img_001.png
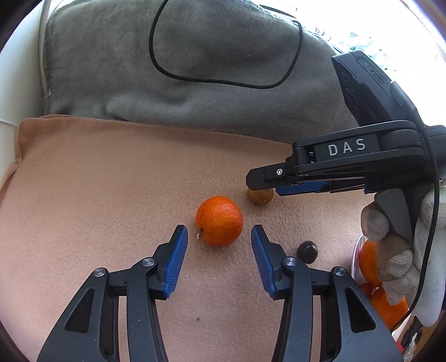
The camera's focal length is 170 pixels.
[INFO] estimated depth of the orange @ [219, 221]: 125 millimeters.
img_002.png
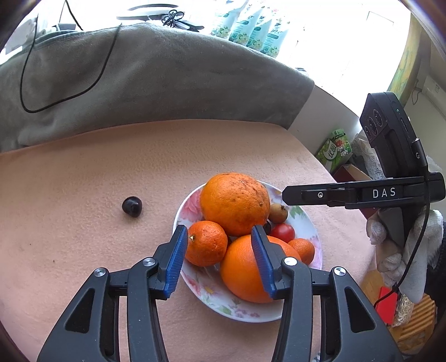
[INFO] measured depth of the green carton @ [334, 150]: 653 millimeters.
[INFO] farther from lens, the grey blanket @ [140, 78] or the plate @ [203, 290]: The grey blanket.
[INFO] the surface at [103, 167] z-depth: 207 millimeters.
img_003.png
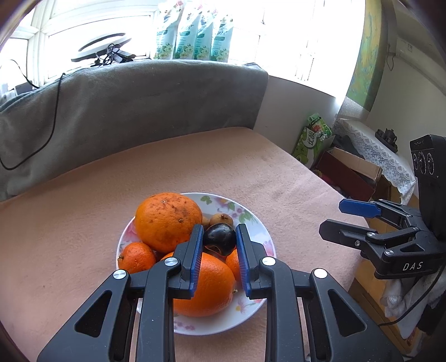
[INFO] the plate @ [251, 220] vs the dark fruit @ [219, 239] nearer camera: The dark fruit.
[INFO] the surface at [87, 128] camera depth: 219 millimeters.
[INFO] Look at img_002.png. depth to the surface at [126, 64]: 179 millimeters.
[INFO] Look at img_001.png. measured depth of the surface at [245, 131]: 220 millimeters.
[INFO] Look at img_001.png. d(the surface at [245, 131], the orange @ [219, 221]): 141 millimeters.
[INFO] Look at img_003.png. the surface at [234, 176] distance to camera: 324 millimeters.
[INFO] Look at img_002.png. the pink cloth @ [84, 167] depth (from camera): 194 millimeters.
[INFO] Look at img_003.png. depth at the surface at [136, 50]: 463 millimeters.
